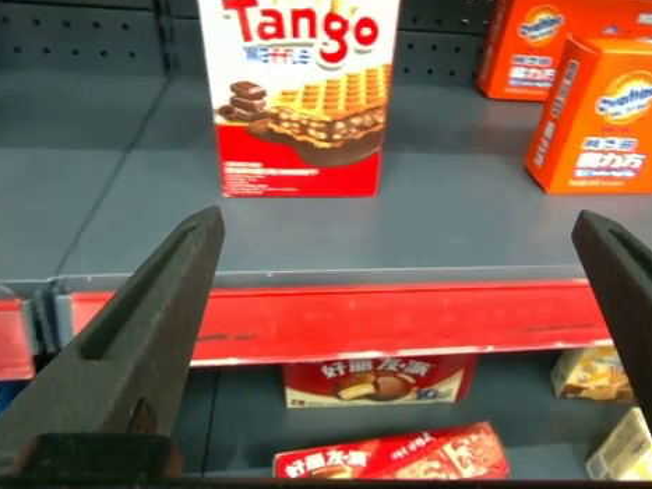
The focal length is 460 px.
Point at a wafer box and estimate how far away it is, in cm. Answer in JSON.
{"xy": [296, 90], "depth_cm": 27.4}
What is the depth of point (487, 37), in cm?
49.8
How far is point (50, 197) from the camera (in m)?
0.281
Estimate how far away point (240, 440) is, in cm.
61.2
